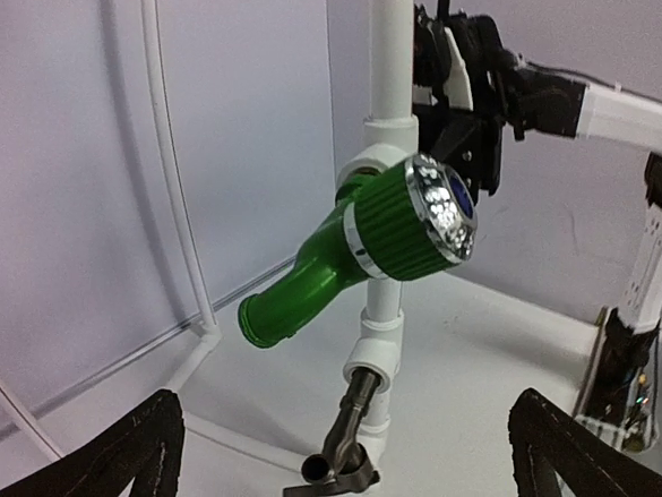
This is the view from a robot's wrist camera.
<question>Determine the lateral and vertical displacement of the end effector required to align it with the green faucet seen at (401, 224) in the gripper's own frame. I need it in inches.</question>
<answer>Right by 0.6in, up by 1.4in.</answer>
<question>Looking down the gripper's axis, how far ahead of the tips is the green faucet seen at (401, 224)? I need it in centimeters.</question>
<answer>3.9cm.</answer>
